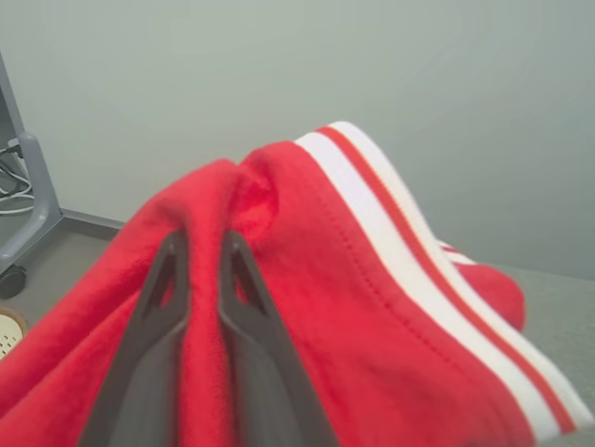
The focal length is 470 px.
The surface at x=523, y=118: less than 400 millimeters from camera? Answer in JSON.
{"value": false}
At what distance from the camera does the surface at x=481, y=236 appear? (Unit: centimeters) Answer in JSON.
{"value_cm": 66.3}
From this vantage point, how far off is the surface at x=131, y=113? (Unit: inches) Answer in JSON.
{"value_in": 26.9}
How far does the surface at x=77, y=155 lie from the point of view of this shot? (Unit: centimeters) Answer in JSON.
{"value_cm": 76.3}
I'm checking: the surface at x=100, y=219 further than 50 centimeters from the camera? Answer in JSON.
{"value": true}
